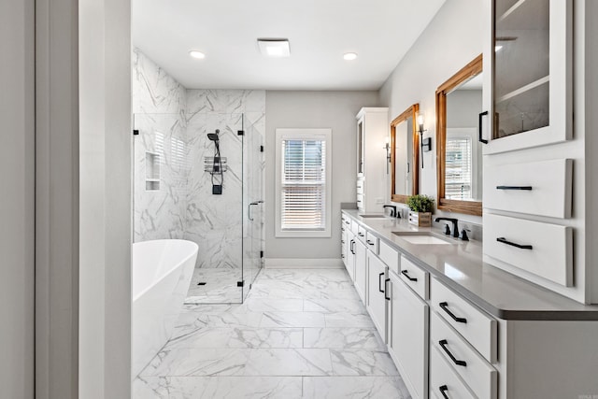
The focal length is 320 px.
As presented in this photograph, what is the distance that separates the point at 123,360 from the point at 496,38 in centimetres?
188

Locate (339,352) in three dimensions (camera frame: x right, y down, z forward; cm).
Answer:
(31, 118, 248)

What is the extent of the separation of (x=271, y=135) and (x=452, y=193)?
3.15 metres

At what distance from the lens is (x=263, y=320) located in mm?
3080

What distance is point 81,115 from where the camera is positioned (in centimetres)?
69

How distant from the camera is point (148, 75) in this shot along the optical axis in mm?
3777

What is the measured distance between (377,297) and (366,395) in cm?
77

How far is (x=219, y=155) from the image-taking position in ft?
12.5

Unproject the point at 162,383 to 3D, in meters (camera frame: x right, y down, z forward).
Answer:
(-0.89, 1.20, 2.10)

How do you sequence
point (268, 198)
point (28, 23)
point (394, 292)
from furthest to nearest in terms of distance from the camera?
point (268, 198), point (394, 292), point (28, 23)

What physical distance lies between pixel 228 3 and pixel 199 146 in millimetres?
1651

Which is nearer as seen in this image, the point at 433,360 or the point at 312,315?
the point at 433,360

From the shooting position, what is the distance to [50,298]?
678 millimetres

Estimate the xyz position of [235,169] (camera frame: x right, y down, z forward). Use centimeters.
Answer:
(-74, -35, 381)

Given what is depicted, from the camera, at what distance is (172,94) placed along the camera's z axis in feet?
14.6

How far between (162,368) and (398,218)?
8.96 ft

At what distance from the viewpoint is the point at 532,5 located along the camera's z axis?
1.23 meters

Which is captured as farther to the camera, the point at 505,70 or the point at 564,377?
the point at 505,70

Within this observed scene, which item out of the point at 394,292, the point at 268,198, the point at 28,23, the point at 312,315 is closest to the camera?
the point at 28,23

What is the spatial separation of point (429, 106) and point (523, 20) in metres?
1.72

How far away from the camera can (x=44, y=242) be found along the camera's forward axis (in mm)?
677

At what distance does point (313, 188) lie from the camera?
199 inches

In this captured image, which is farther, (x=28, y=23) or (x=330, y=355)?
(x=330, y=355)
